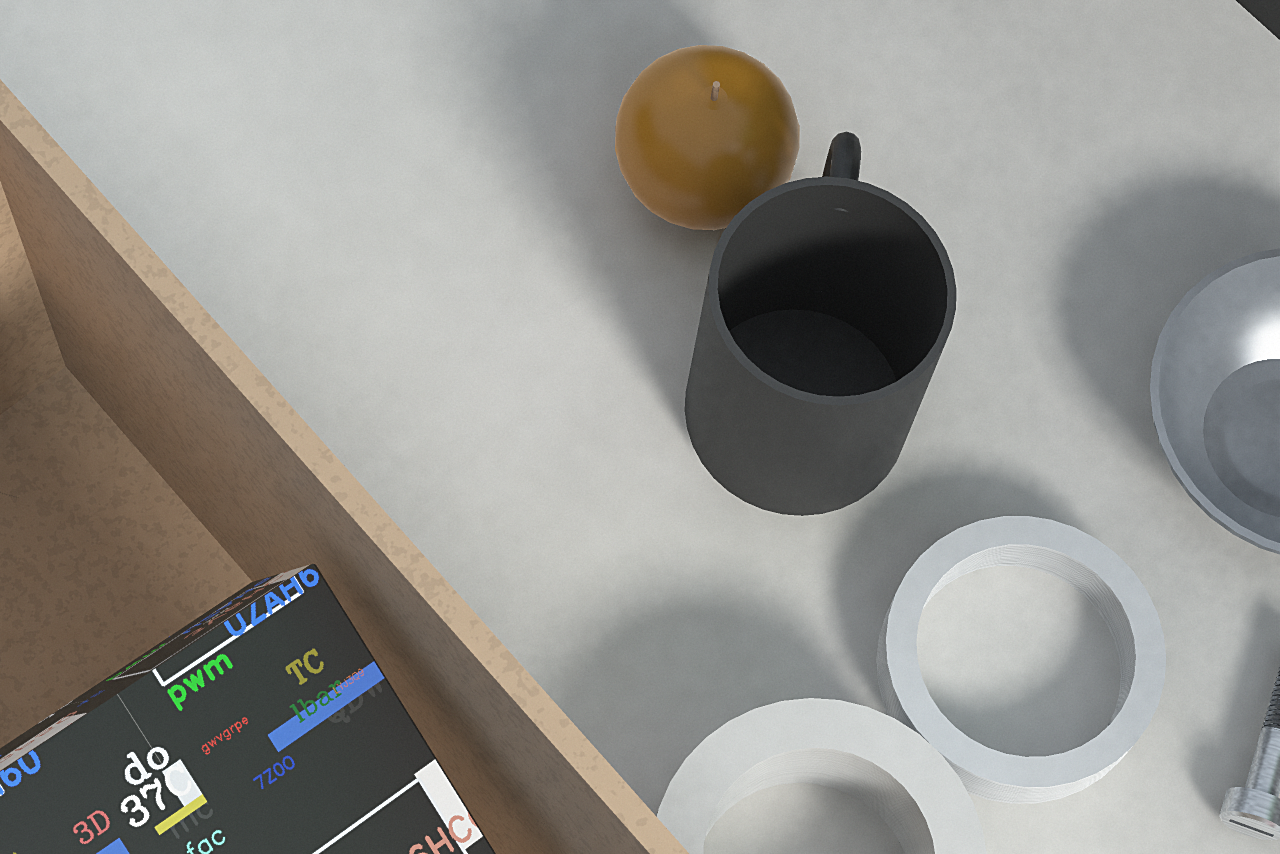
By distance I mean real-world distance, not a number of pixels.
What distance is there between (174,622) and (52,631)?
0.042 meters

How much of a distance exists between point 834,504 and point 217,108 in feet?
0.900

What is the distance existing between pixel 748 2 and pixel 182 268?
0.239 m

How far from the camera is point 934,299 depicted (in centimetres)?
94.3

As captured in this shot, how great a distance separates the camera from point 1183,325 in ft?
3.296

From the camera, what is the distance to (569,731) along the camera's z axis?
2.445 feet

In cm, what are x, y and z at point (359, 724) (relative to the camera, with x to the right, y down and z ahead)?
(-7.9, 8.4, 79.1)

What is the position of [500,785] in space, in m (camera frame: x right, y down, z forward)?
(-0.042, 0.108, 0.848)

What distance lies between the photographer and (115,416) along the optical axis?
98.8 centimetres

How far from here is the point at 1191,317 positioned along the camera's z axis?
39.64 inches

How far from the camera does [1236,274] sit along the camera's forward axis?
39.65 inches

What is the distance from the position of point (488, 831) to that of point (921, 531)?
0.645 feet

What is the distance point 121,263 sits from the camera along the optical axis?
0.793 meters

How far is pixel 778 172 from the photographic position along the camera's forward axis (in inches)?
39.55

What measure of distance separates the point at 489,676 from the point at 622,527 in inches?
9.85

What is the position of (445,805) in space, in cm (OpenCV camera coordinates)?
(-5.5, 10.7, 79.9)

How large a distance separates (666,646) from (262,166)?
236mm

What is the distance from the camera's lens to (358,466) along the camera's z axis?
1002 millimetres
